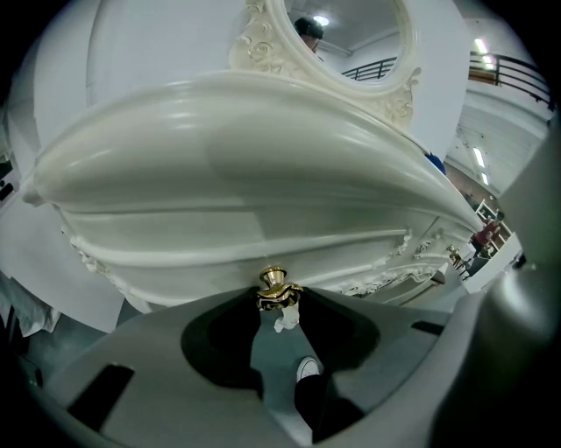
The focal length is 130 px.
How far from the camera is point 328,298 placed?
71mm

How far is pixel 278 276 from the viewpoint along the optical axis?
94mm
